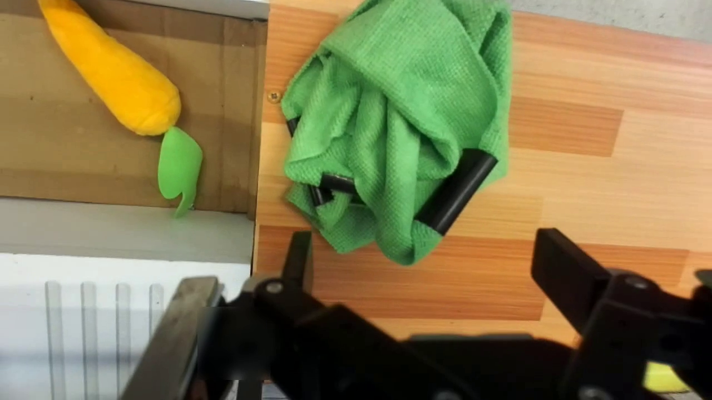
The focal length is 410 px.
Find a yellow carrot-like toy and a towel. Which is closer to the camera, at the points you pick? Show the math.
Yellow carrot-like toy: pixel (125, 89), depth ≈ 26.6 cm
Towel: pixel (401, 83), depth ≈ 20.2 cm
Comparison: 20.2 < 26.6
Answer: towel
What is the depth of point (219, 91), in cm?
30.8
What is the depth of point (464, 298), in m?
0.280
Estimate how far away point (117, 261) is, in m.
0.239
